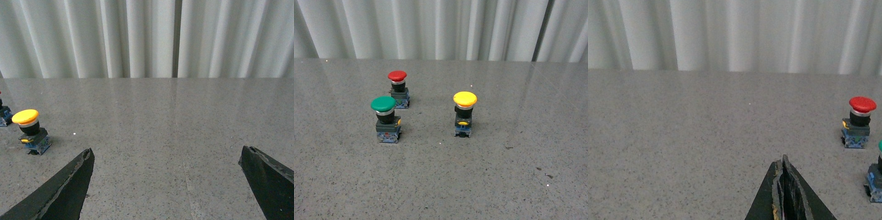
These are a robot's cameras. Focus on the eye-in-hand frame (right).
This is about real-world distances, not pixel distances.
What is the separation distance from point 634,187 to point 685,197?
0.070 metres

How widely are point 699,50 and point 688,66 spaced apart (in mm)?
54

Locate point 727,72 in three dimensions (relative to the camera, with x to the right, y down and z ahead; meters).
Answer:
(-0.020, -0.100, 0.681)

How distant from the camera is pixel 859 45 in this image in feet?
2.018

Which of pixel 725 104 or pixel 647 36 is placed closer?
pixel 725 104

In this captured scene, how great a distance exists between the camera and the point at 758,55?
65.8 cm

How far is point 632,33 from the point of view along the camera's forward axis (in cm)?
65.7

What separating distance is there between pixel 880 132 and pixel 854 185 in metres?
0.152

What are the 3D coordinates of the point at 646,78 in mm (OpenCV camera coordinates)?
(-226, -82, 655)

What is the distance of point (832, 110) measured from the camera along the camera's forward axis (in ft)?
1.579

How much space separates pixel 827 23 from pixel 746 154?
42.4 cm

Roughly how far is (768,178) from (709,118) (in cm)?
38.5

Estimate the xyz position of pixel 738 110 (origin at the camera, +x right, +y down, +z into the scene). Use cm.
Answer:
(0.7, 0.2, 48.8)

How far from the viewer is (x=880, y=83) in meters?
0.603

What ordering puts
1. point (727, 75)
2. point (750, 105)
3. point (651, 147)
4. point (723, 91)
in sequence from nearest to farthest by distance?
point (651, 147) → point (750, 105) → point (723, 91) → point (727, 75)

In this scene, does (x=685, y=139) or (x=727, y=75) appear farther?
(x=727, y=75)

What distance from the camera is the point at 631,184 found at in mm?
325

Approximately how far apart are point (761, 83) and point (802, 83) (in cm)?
10.3

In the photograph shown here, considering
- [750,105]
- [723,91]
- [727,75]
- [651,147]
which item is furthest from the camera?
[727,75]

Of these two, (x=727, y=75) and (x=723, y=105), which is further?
(x=727, y=75)

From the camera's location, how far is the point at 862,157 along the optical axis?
35.6 cm

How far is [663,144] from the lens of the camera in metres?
0.399

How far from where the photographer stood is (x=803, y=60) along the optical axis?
0.646m
